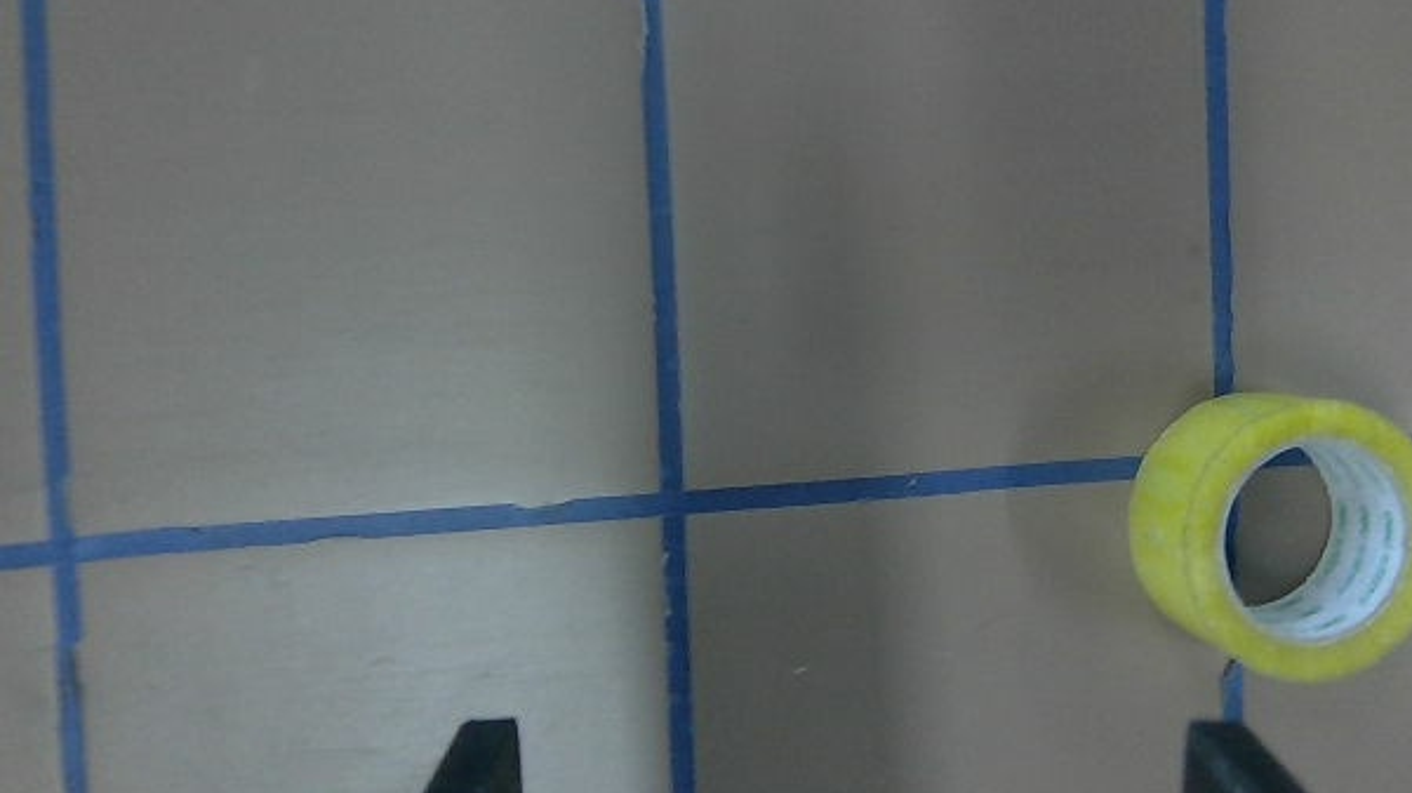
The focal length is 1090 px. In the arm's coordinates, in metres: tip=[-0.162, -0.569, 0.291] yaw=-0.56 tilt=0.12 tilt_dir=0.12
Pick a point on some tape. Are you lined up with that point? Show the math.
Tape: pixel (1368, 591)
Going straight down, the gripper lands at: (723, 470)
Error right in the image ≈ 0.263 m
Error up in the image ≈ -0.050 m
Image right, in the arm's axes = (cos(yaw), sin(yaw)) = (cos(-0.56), sin(-0.56)) = (0.847, -0.531)
Image up, in the arm's axes = (-sin(yaw), cos(yaw)) = (0.531, 0.847)
Move = error right × image right + error up × image up = 0.263 × (0.847, -0.531) + (-0.050) × (0.531, 0.847) = (0.196, -0.182) m
Target = tip + move = (-0.162, -0.569) + (0.196, -0.182) = (0.034, -0.751) m
Length of the move = √(0.196² + (-0.182)²) = 0.267 m
Lined up (within 0.02 m)? 0.267 ≥ 0.02, so no
